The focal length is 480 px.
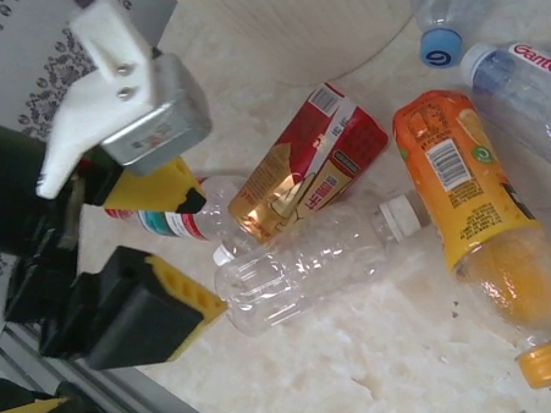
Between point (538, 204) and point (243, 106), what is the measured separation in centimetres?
35.3

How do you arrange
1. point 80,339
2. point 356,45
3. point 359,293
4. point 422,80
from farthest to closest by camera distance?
1. point 356,45
2. point 422,80
3. point 359,293
4. point 80,339

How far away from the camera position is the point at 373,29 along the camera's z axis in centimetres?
44.3

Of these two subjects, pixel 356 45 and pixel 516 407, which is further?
pixel 356 45

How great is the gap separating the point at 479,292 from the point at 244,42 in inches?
12.52

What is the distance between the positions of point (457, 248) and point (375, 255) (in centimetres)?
10.2

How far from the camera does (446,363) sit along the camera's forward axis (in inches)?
12.22

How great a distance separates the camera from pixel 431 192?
1.005 feet

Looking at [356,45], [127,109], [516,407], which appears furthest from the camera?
[356,45]

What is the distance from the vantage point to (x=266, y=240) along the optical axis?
0.399 metres

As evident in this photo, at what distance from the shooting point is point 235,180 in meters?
0.456

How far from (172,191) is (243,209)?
0.104 m

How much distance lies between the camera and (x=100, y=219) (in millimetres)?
677

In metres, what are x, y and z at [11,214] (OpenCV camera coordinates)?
(-0.112, 0.004, 0.214)

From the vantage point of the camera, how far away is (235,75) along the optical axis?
606 millimetres

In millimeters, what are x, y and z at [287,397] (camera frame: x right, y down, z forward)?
(10, 155, 379)

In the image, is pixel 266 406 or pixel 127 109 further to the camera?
pixel 266 406

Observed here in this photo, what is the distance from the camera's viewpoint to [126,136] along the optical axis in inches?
8.00

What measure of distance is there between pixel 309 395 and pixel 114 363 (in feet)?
0.622

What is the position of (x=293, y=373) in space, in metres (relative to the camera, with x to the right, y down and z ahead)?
(0.015, 0.136, 0.384)

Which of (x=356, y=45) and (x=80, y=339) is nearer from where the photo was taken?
(x=80, y=339)

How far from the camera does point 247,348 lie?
0.425 m

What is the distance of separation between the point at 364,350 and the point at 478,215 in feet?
0.458
